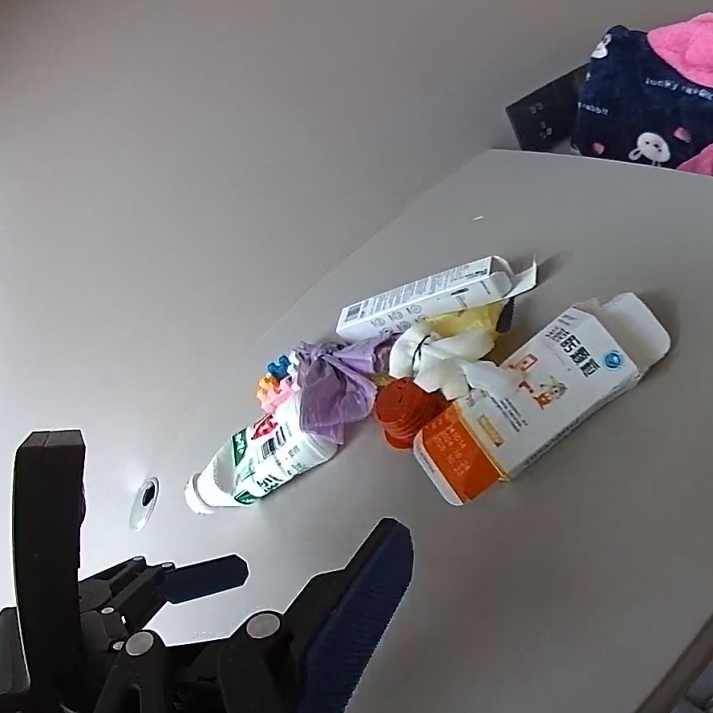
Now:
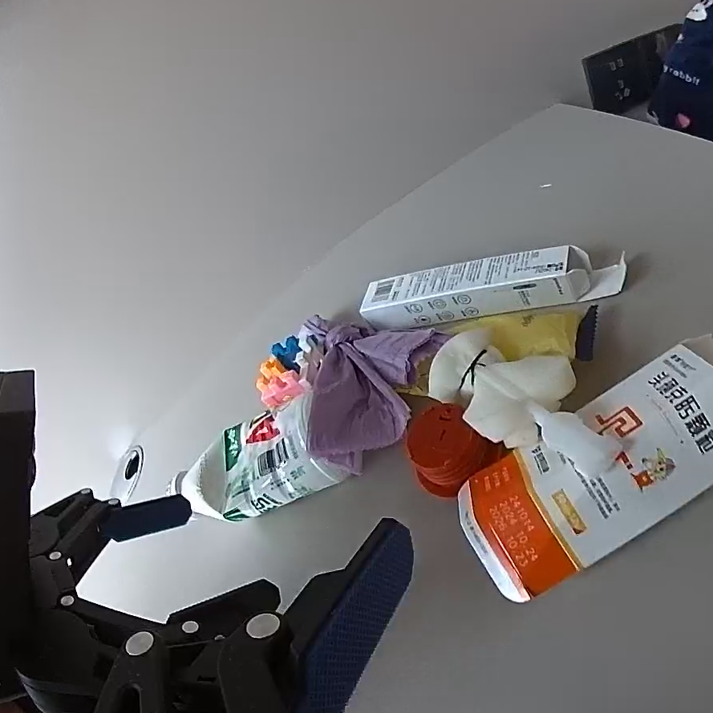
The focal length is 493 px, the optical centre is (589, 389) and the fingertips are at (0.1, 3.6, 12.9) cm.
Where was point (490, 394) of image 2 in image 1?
[429, 359]
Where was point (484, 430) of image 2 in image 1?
[426, 385]
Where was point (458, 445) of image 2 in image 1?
[411, 403]
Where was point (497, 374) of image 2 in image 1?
[435, 347]
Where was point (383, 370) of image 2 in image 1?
[355, 365]
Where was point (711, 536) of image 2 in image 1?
[608, 444]
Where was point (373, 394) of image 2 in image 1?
[349, 384]
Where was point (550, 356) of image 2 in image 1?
[475, 330]
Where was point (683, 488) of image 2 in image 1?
[575, 404]
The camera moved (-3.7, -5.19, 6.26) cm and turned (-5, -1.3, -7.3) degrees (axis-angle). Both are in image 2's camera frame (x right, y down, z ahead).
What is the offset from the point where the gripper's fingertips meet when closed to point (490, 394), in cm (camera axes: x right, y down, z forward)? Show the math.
In image 1: (429, 359)
Lens distortion: small
Without the rotation = (429, 359) rotated by (5, 1.3, 7.3) degrees = (447, 296)
Parallax in y = 296 - 394 = -98 px
Pixels from centre = 296 - 389 = -93 px
Depth = (focal length × move down - pixels from centre × move ahead) / parallax = (493 × (-5.19) - (-93) × 6.26) / (-98) = (-2558.67 - (-582.18)) / (-98) = -1976.49 / (-98) = 20.2 cm
Right of the camera = (x - centre x) × depth / focal length = (490 - 589) × 20.2 / 493 = -4.1 cm
Down from the camera = (y - centre y) × depth / focal length = (394 - 389) × 20.2 / 493 = 0.2 cm
Offset = (right, down, depth) - fingertips = (-4.1, 0.2, 20.2) - (0.1, 3.6, 12.9) = (-4.2, -3.4, 7.3) cm
If I closed now, would that point be between the fingertips? no
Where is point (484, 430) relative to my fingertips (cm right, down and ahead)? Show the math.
In image 1: (426, 385)
Lens distortion: small
Without the rotation = (426, 385) rotated by (5, 1.3, 7.3) degrees = (442, 322)
Parallax in y = 322 - 430 = -108 px
Pixels from centre = 322 - 389 = -67 px
Depth = (focal length × move down - pixels from centre × move ahead) / parallax = (493 × (-5.19) - (-67) × 6.26) / (-108) = (-2558.67 - (-419.42)) / (-108) = -2139.25 / (-108) = 19.8 cm
Right of the camera = (x - centre x) × depth / focal length = (484 - 589) × 19.8 / 493 = -4.2 cm
Down from the camera = (y - centre y) × depth / focal length = (430 - 389) × 19.8 / 493 = 1.6 cm
Offset = (right, down, depth) - fingertips = (-4.2, 1.6, 19.8) - (0.1, 3.6, 12.9) = (-4.3, -2.0, 6.9) cm
If I closed now, would that point be between the fingertips? no
